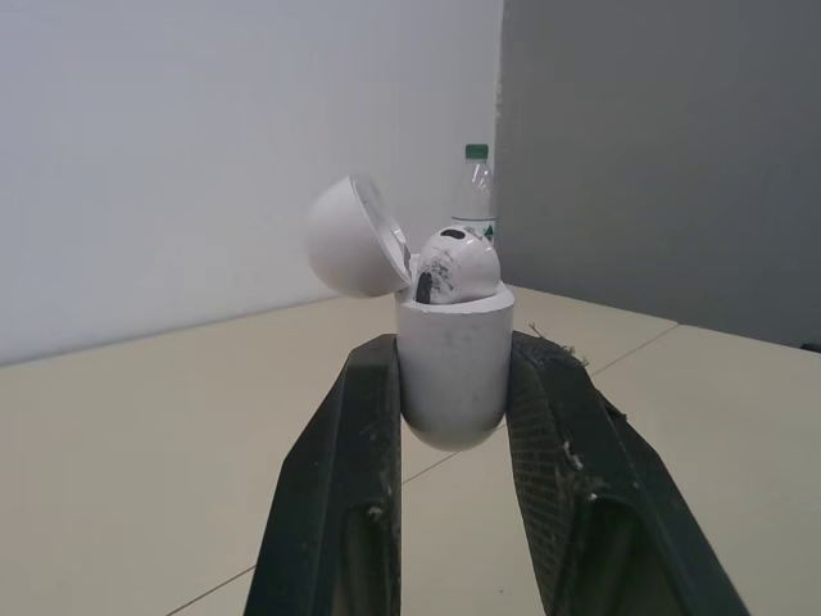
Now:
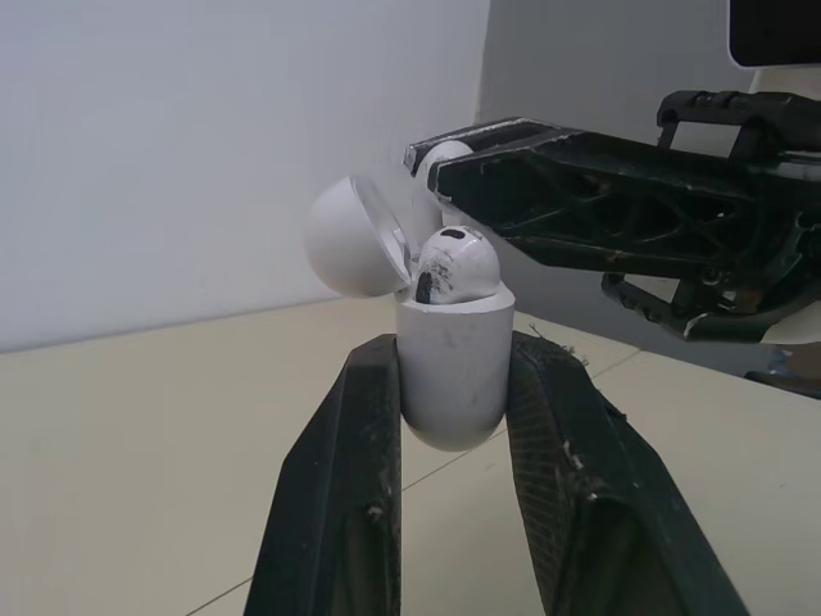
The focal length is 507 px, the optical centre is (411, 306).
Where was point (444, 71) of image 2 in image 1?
[457, 52]
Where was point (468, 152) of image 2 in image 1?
moved
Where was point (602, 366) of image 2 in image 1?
[633, 345]
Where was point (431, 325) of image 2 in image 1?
moved
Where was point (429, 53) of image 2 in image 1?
[440, 35]
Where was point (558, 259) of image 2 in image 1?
moved
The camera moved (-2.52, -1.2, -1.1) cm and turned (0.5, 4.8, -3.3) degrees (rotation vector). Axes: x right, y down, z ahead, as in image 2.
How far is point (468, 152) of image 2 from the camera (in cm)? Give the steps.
In image 1: it moved, so can't triangulate
Depth by eye ≈ 10.0 cm
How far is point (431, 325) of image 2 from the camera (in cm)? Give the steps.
In image 1: it moved, so can't triangulate
Depth by eye ≈ 8.0 cm
